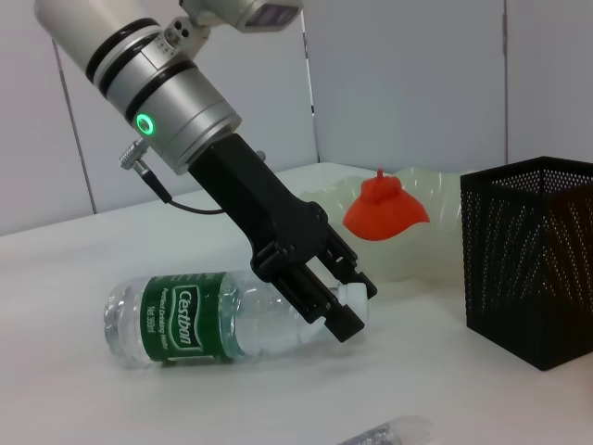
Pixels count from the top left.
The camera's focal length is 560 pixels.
**Question:** Which sits closer to the camera, the point at (380, 420) or the orange at (384, 207), in this frame?
A) the point at (380, 420) B) the orange at (384, 207)
**Answer:** A) the point at (380, 420)

**Question:** Guess how far the point at (568, 360) is from the lens.
A) 34.1 cm B) 21.3 cm
**Answer:** A) 34.1 cm

**Question:** Camera distance of the point at (272, 158)?
A) 100.8 cm B) 58.2 cm C) 174.4 cm D) 33.6 cm
**Answer:** A) 100.8 cm

**Question:** Who is nearer to the camera, the point at (144, 353) or the point at (208, 210)?
A) the point at (144, 353) B) the point at (208, 210)
**Answer:** A) the point at (144, 353)

